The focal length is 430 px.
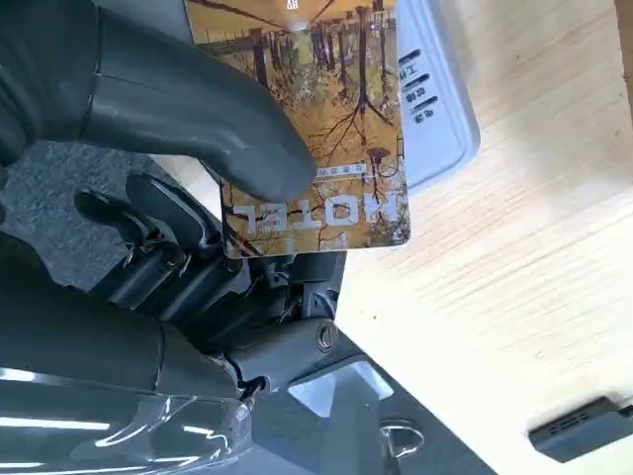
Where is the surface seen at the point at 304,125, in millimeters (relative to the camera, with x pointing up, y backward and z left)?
(29, -112, 3)

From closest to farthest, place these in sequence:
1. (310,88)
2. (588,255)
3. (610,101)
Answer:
(310,88)
(610,101)
(588,255)

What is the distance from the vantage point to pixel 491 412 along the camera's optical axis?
1.173ft

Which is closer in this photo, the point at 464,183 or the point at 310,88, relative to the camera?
the point at 310,88

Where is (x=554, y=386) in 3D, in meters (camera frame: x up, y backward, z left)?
(-0.117, -0.339, -0.186)

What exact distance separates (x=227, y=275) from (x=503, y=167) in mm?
139

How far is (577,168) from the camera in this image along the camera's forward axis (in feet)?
0.675

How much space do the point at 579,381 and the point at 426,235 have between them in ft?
0.730

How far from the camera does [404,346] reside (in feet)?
0.917

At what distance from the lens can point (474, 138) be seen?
150mm

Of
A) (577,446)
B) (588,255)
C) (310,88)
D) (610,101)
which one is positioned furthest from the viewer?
(577,446)

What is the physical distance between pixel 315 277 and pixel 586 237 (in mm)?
177

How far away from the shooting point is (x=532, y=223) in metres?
0.224

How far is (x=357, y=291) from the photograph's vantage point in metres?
0.239

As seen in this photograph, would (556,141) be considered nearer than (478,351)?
Yes

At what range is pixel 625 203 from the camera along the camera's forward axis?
0.731 feet

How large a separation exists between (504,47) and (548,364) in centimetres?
24.3

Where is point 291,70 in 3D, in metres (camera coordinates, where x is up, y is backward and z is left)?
(0.043, -0.109, 0.007)

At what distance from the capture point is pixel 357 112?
11.1cm

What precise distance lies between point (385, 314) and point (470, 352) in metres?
0.081

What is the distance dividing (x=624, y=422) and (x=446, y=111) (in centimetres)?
35.6

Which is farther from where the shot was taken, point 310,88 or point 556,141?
point 556,141

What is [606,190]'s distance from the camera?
0.216 meters
